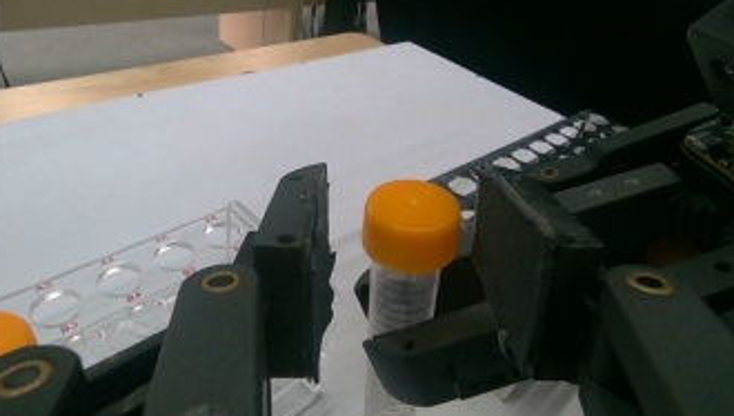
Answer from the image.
Given point (x=583, y=101) and point (x=54, y=241), return the one farther from the camera.
A) point (x=54, y=241)
B) point (x=583, y=101)
=> B) point (x=583, y=101)
Given point (x=163, y=301) and point (x=463, y=145), return the one farther from the camera.
A) point (x=163, y=301)
B) point (x=463, y=145)
=> B) point (x=463, y=145)
Given point (x=341, y=139) and point (x=150, y=268), return the one farther from the camera.
A) point (x=341, y=139)
B) point (x=150, y=268)
=> A) point (x=341, y=139)
